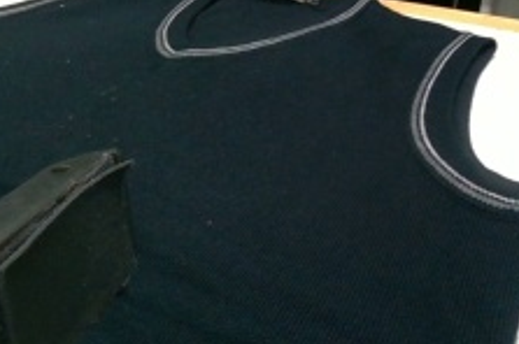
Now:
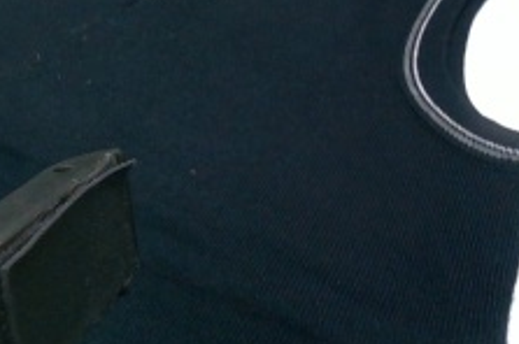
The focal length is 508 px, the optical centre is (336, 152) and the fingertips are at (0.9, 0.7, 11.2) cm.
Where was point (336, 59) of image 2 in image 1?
[346, 116]
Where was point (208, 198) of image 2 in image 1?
[223, 248]
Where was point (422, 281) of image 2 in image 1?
[426, 326]
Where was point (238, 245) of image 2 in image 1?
[251, 292]
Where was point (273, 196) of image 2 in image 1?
[285, 245]
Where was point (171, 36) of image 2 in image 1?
[192, 96]
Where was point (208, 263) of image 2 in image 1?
[221, 309]
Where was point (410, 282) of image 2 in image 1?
[415, 327]
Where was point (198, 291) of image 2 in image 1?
[212, 336]
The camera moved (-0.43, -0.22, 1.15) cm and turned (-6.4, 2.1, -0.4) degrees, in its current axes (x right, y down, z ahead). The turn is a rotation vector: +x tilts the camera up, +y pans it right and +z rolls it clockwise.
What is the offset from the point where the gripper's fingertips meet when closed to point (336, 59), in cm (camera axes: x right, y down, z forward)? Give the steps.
Same point in image 1: (346, 116)
Lens distortion: small
Corrected for the turn = (346, 116) rotated by (6.4, -2.1, 0.4) degrees = (328, 58)
Disparity in x = 328 − 336 = -8 px, too small to triangulate
Estimated depth ≈ 26.2 cm
Right of the camera = (x − centre x) × depth / focal length = (336 − 336) × 26.2 / 508 = 0.0 cm
Down from the camera = (y − centre y) × depth / focal length = (59 − 152) × 26.2 / 508 = -4.8 cm
Offset = (right, down, depth) − fingertips = (0.0, -4.8, 26.2) − (0.9, 0.7, 11.2) = (-0.9, -5.5, 15.0) cm
Would the fingertips close on that exact spot? no
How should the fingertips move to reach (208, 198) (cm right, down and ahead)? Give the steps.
Same point in image 1: (223, 248)
Lens distortion: small
Corrected for the turn = (223, 248) rotated by (6.4, -2.1, 0.4) degrees = (205, 190)
Disparity in y = 190 − 198 = -8 px, too small to triangulate
Estimated depth ≈ 18.3 cm
Right of the camera = (x − centre x) × depth / focal length = (208 − 336) × 18.3 / 508 = -4.6 cm
Down from the camera = (y − centre y) × depth / focal length = (198 − 152) × 18.3 / 508 = 1.7 cm
Offset = (right, down, depth) − fingertips = (-4.6, 1.7, 18.3) − (0.9, 0.7, 11.2) = (-5.5, 1.0, 7.1) cm
Would the fingertips close on that exact spot? no
